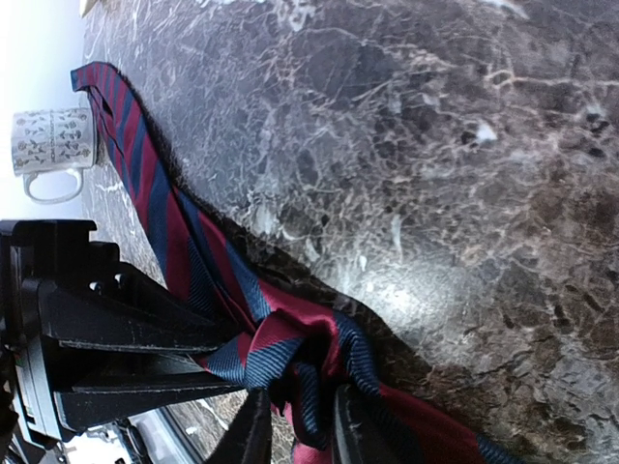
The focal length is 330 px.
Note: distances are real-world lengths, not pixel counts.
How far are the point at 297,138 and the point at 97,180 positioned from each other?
0.417 meters

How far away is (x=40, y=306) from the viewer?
89mm

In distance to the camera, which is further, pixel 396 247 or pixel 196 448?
pixel 196 448

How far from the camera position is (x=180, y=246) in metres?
0.156

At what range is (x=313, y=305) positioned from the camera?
0.093 meters

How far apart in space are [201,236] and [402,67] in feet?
0.353

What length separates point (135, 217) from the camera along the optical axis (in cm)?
24.9

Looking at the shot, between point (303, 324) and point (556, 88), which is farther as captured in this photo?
point (303, 324)

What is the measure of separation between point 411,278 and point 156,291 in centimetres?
11.3

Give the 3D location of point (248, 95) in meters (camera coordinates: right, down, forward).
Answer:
(-0.019, -0.049, 0.111)

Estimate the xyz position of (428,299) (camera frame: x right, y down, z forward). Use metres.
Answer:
(0.030, 0.016, 0.072)

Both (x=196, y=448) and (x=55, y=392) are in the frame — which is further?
(x=196, y=448)

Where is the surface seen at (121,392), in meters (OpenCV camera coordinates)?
(-0.064, 0.057, 0.097)

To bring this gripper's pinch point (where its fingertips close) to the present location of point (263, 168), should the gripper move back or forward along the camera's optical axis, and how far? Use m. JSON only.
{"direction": "forward", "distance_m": 0.017}

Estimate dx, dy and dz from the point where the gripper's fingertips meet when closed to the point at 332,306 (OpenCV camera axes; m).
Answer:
(0.009, -0.030, 0.003)

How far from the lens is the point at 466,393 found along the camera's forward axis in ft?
0.218

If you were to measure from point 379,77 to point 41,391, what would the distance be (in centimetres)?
15.4

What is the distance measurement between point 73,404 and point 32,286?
0.148 feet

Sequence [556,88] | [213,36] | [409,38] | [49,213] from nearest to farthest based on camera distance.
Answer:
[556,88]
[409,38]
[213,36]
[49,213]

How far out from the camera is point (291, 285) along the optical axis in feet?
0.359

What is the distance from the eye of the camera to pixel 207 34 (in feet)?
0.421

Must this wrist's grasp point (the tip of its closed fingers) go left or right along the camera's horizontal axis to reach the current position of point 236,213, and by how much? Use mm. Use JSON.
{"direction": "left", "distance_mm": 25}

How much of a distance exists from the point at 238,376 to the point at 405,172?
0.080 m

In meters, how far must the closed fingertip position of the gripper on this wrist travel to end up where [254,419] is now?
0.025

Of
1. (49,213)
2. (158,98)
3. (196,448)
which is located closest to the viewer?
(158,98)

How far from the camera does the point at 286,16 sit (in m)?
0.091

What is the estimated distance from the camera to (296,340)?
0.089 metres
